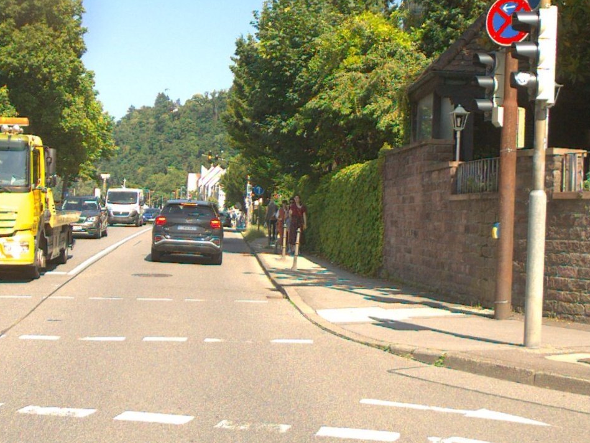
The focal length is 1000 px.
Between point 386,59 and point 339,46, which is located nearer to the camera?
point 386,59

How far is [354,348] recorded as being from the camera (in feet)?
33.7

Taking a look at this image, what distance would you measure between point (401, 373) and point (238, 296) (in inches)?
308

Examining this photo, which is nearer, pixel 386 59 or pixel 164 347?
pixel 164 347

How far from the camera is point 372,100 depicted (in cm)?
2543

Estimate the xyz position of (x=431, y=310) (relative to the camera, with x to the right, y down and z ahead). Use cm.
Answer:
(180, 112, 1354)

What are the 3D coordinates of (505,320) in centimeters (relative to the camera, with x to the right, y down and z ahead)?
(253, 113, 1245)

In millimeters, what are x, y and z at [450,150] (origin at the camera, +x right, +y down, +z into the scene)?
(2632, -1149, 17330)

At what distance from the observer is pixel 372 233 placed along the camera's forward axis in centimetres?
2113

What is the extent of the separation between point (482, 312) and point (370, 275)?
803 cm

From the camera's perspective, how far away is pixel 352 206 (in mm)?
23668

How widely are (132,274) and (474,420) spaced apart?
46.4ft

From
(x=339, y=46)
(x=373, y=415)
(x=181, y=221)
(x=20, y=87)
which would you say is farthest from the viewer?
(x=20, y=87)

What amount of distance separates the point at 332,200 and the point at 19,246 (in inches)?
446

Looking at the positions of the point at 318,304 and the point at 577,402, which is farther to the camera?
the point at 318,304

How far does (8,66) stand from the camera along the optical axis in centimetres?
5954

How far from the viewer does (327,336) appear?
11262 millimetres

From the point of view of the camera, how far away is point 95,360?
30.6 ft

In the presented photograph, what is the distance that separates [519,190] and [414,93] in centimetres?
712

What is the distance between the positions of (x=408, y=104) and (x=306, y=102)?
858cm

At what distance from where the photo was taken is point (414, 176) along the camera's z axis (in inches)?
718

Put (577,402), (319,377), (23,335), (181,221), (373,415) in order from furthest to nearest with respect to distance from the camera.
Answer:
(181,221) > (23,335) > (319,377) > (577,402) > (373,415)

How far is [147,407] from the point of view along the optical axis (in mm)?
7147
